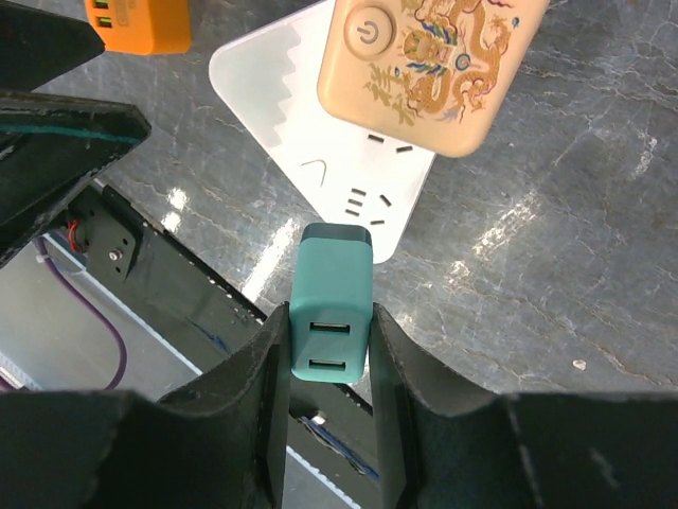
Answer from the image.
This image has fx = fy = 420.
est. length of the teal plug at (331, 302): 5.5 centimeters
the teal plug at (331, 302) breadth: 2.5 centimeters
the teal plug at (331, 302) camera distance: 12.6 centimeters
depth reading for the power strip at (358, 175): 20.6 centimeters
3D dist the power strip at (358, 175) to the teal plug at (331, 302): 9.8 centimeters
